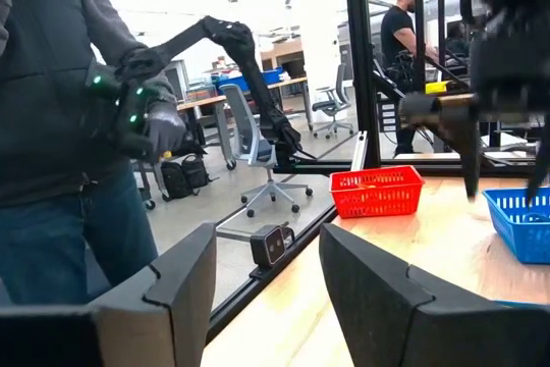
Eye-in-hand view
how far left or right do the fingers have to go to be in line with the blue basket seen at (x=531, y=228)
0.313 m right
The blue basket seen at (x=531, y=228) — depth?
0.366 m
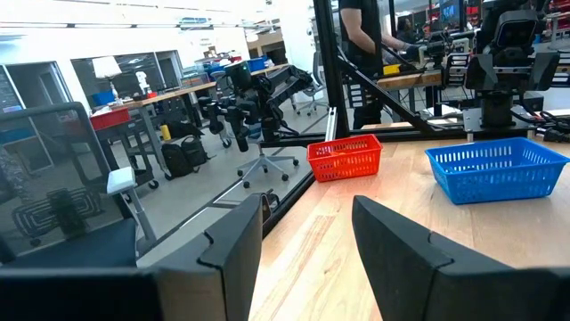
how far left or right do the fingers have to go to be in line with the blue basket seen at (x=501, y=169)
0.286 m right
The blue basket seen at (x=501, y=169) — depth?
0.390 m
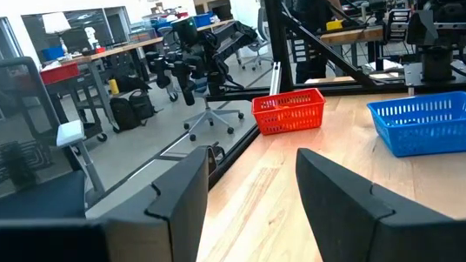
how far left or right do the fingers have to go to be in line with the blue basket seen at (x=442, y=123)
0.285 m right
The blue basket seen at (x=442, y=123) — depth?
0.390 m
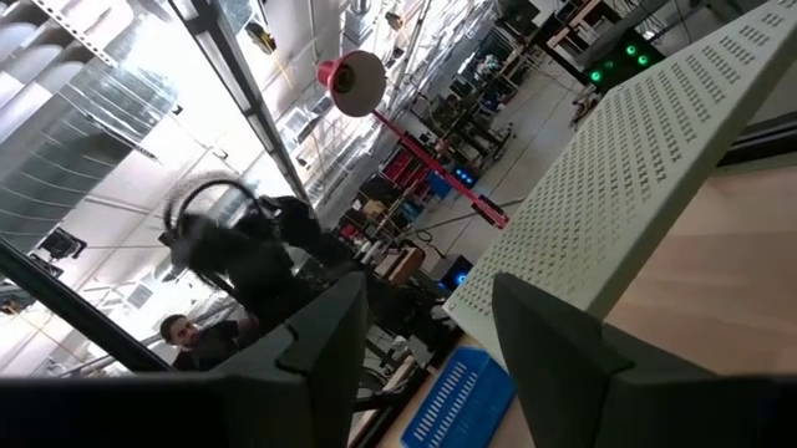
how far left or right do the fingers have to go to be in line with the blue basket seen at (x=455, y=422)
0.056 m right
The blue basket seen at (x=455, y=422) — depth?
0.460 m
